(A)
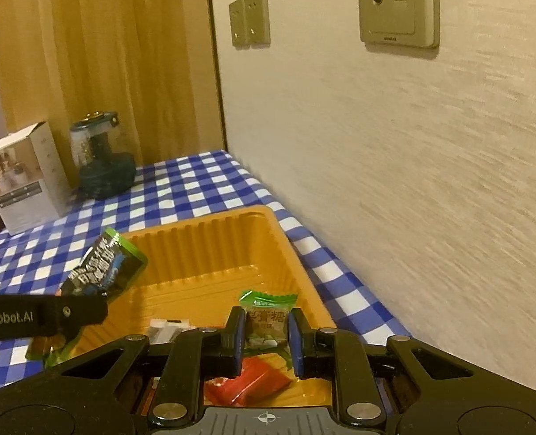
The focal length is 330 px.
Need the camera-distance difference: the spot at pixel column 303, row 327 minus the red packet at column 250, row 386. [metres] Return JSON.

{"answer_m": -0.12}

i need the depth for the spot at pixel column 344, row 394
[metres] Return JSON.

{"answer_m": 0.06}

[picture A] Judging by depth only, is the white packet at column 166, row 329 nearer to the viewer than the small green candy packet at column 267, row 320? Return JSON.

{"answer": false}

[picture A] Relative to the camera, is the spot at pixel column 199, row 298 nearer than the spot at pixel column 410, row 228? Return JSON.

{"answer": false}

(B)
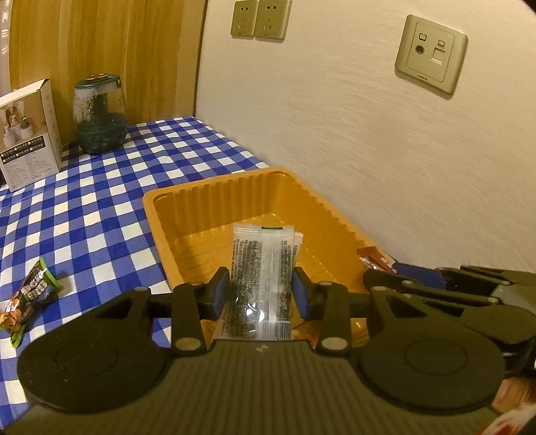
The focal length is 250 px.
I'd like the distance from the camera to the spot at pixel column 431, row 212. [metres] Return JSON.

{"answer_m": 0.28}

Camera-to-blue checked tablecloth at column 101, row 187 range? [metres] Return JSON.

{"answer_m": 0.37}

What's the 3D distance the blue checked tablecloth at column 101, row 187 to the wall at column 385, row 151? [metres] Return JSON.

{"answer_m": 0.45}

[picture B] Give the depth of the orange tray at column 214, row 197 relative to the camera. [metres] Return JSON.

{"answer_m": 0.32}

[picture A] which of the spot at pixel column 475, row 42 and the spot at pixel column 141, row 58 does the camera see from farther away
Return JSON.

{"answer": "spot at pixel column 141, row 58"}

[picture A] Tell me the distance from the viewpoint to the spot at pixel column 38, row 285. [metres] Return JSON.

{"answer_m": 0.39}

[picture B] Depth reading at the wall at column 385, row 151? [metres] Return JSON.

{"answer_m": 0.31}

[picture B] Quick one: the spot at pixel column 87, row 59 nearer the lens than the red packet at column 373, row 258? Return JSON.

{"answer": false}

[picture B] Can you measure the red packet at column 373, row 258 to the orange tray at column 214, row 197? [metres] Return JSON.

{"answer_m": 0.21}

